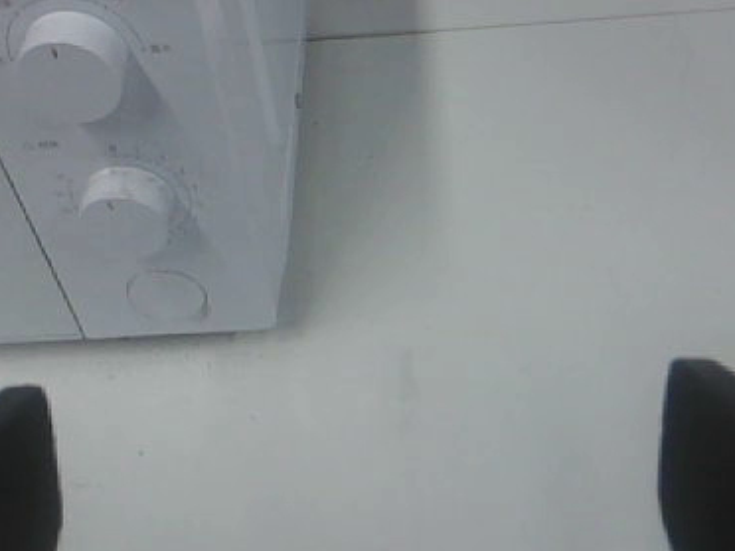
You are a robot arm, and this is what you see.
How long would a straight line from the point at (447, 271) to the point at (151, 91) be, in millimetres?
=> I get 198 millimetres.
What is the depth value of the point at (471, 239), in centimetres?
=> Roughly 50.5 centimetres.
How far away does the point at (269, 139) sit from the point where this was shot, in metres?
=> I'd estimate 0.437 metres.
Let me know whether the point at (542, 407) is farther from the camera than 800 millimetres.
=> no
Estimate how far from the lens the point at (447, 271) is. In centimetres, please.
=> It's 49.3 centimetres away.
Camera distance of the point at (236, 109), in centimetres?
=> I'd say 37.1 centimetres.
